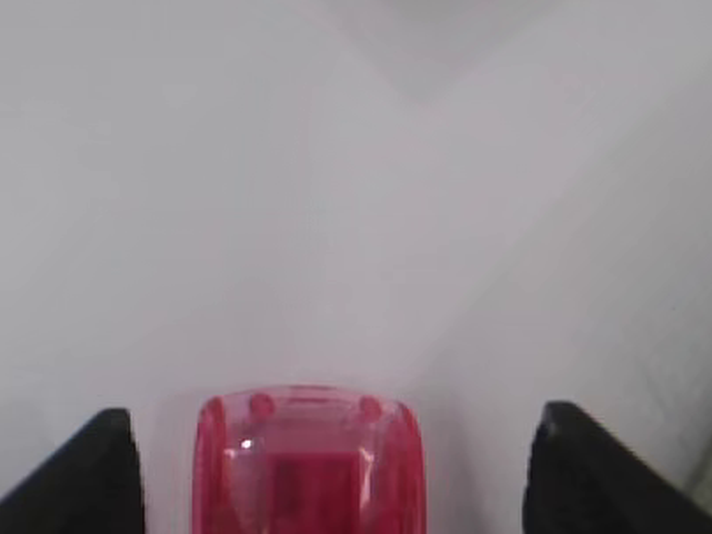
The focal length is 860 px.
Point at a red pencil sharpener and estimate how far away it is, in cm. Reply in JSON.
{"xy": [305, 517], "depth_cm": 13.6}
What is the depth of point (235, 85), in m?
0.178
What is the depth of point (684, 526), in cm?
8.6
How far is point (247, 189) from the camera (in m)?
0.170
